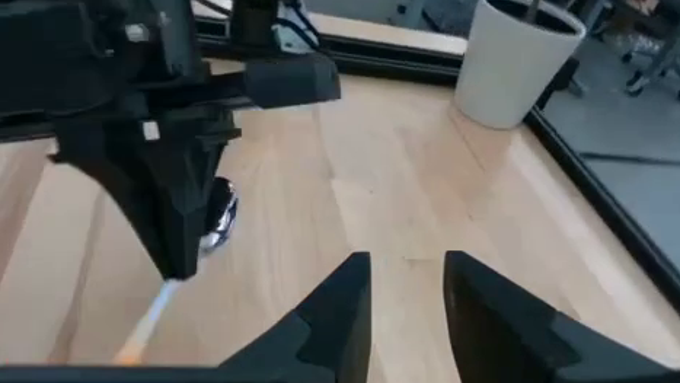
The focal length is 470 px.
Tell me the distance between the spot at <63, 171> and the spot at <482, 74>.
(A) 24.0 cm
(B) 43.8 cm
B
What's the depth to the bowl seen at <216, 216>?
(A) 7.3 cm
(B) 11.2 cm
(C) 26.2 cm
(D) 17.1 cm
C
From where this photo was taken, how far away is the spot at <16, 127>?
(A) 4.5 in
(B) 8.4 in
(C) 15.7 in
B
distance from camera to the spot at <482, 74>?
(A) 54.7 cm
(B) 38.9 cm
A
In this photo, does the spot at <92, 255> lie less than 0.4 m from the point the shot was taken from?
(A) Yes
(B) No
A
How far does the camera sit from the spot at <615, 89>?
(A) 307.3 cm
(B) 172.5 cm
A
